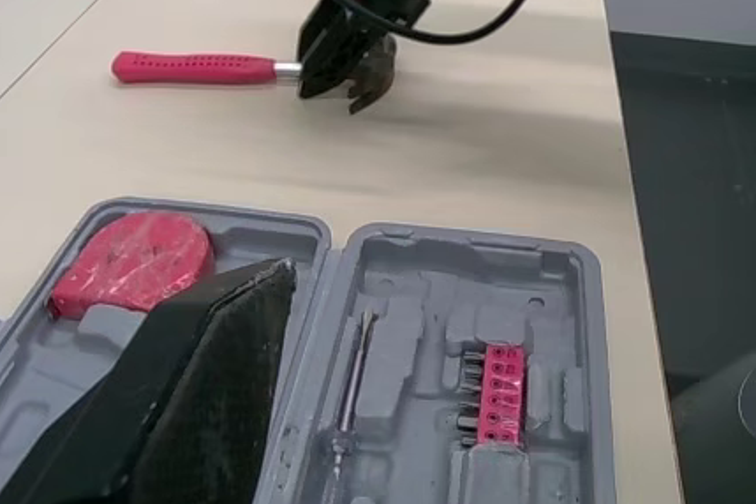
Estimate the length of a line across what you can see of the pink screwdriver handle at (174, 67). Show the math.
Actual size: about 10.0 cm
Endpoints: (111, 67), (274, 67)
Size in the image = 274 - 111 = 163 px
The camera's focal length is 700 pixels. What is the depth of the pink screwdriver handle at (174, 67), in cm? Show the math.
Depth = focal length * actual size / size in the image = 700 * 10.0 / 163 = 42.9 cm
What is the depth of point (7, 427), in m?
0.26
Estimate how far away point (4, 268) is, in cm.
32.1
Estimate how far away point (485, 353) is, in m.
0.29
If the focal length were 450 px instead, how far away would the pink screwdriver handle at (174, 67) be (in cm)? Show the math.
Depth = focal length * actual size / size in the image = 450 * 10.0 / 163 = 27.6 cm
